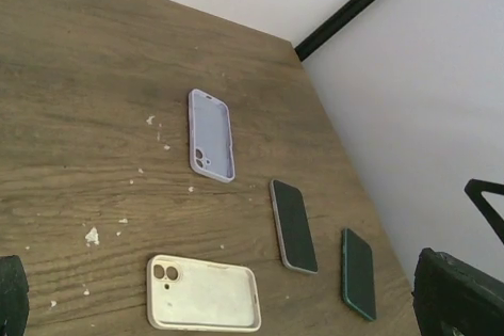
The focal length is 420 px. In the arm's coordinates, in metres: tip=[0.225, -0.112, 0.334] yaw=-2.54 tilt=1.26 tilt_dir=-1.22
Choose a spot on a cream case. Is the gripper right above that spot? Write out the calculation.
Cream case: pixel (204, 294)
Going straight down, the gripper lands: below the picture
Offset right in the picture ≈ 0.222 m
Offset up in the picture ≈ 0.142 m
Picture right, in the arm's axes = (cos(yaw), sin(yaw)) = (cos(-2.54), sin(-2.54)) = (-0.824, -0.566)
Picture up, in the arm's axes = (-sin(yaw), cos(yaw)) = (0.566, -0.824)
Move = offset right × picture right + offset up × picture up = 0.222 × (-0.824, -0.566) + 0.142 × (0.566, -0.824) = (-0.103, -0.243) m
Goal = tip + move = (0.225, -0.112) + (-0.103, -0.243) = (0.122, -0.355) m
Distance to move = √((-0.103)² + (-0.243)²) = 0.264 m
Lined up (within 0.02 m)? 0.264 ≥ 0.02, so no
